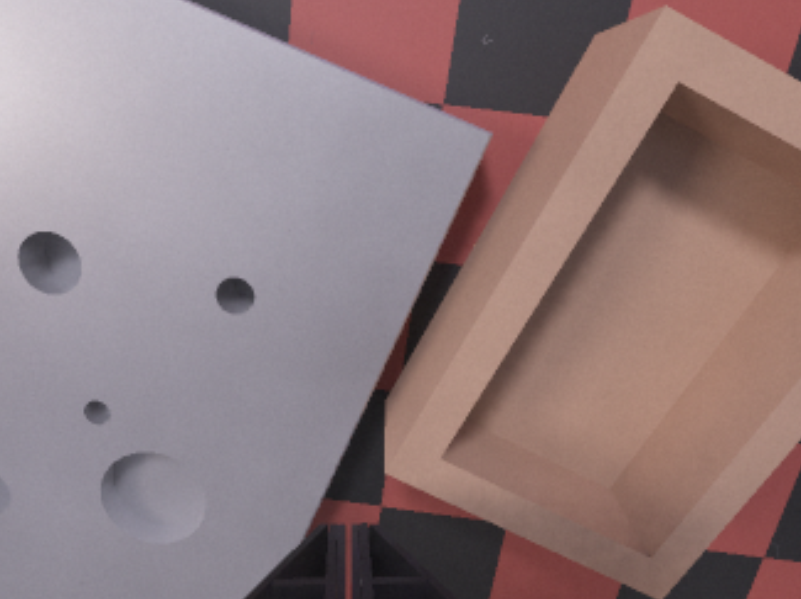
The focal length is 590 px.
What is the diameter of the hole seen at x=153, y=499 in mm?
25 mm
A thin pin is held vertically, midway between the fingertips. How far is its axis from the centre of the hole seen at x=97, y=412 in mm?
58 mm
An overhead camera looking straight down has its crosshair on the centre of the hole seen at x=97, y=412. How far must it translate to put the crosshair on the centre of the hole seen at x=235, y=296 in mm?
42 mm
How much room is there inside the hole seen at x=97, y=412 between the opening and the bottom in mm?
6 mm
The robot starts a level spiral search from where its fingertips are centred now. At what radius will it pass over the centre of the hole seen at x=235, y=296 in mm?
46 mm
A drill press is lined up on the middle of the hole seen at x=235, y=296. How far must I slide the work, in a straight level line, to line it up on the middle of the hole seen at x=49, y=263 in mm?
38 mm
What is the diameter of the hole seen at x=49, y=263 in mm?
13 mm
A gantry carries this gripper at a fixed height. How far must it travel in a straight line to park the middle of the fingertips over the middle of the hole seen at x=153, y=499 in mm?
48 mm
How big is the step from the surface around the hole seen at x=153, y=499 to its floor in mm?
6 mm
